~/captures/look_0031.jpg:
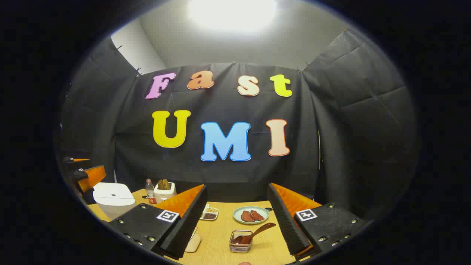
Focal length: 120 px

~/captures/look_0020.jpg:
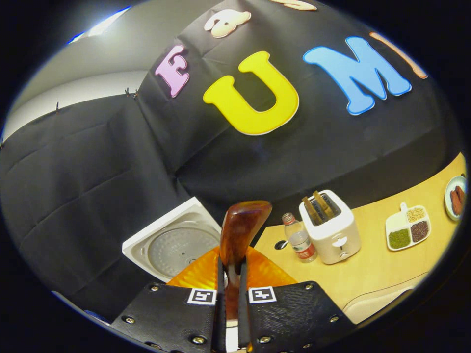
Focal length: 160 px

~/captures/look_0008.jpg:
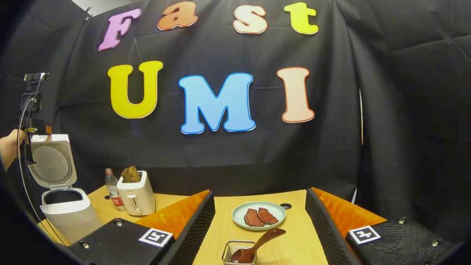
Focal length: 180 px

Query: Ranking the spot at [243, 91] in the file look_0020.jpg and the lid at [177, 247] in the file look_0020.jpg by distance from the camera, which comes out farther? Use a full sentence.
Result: Of the spot at [243, 91] in the file look_0020.jpg and the lid at [177, 247] in the file look_0020.jpg, the camera is farther from the spot at [243, 91] in the file look_0020.jpg.
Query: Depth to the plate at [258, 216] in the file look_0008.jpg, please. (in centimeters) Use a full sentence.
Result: Relative to the camera, the plate at [258, 216] in the file look_0008.jpg sits at a depth of 58.9 centimetres.
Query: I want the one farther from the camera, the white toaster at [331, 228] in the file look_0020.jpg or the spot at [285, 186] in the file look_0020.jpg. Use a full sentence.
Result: Given the white toaster at [331, 228] in the file look_0020.jpg and the spot at [285, 186] in the file look_0020.jpg, the farther one from the lens is the spot at [285, 186] in the file look_0020.jpg.
